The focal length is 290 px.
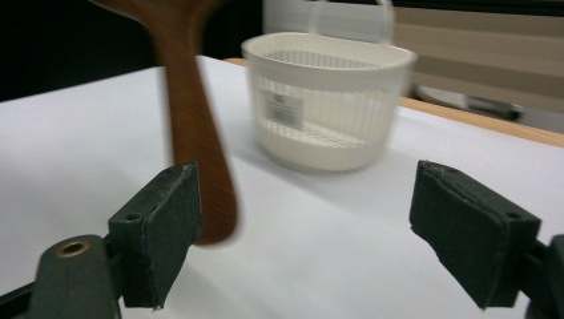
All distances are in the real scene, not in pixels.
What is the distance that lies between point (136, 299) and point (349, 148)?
21.6cm

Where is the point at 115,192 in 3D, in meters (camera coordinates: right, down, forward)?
(-0.147, 0.029, 0.254)

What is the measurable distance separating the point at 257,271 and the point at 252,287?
0.038ft

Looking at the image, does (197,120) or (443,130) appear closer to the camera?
(197,120)

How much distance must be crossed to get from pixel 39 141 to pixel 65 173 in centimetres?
9.3

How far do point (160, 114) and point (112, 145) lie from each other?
0.09 m

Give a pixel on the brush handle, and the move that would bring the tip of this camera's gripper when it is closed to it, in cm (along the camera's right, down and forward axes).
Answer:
[196, 145], offset (-5.0, -1.3, 2.7)

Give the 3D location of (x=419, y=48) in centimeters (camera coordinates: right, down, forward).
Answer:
(62.4, -50.0, 129.7)

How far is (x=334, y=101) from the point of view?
0.758 feet

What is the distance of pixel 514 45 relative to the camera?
1.08 meters

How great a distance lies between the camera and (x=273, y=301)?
170mm

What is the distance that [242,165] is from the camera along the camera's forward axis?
289 mm

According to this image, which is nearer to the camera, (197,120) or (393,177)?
(197,120)

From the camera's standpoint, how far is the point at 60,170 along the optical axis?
281mm

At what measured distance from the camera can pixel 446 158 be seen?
30.1 centimetres

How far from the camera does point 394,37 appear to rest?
1.35m

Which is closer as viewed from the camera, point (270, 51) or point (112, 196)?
point (112, 196)

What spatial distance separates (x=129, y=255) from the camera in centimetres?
6.4
